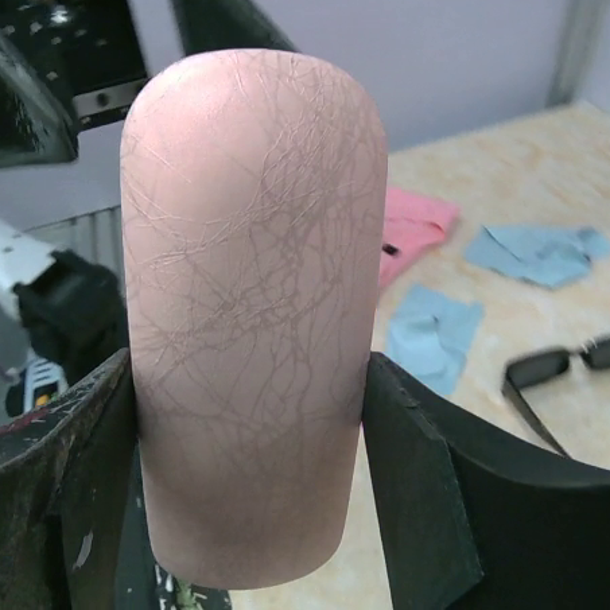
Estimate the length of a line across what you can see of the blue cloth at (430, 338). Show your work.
Physical size ≈ 8.2 cm
Edges: (389, 323), (468, 352)
Size in pixels = sqrt((468 - 389)^2 + (352 - 323)^2) = 84 px
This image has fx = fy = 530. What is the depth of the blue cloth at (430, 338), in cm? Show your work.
Distance = focal length * physical size / size in pixels = 530 * 8.2 / 84 = 51.7 cm
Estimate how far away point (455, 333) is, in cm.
54.3
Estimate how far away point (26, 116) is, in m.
0.150
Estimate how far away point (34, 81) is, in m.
0.145
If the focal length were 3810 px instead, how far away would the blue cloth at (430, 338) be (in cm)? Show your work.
Distance = focal length * physical size / size in pixels = 3810 * 8.2 / 84 = 371.9 cm
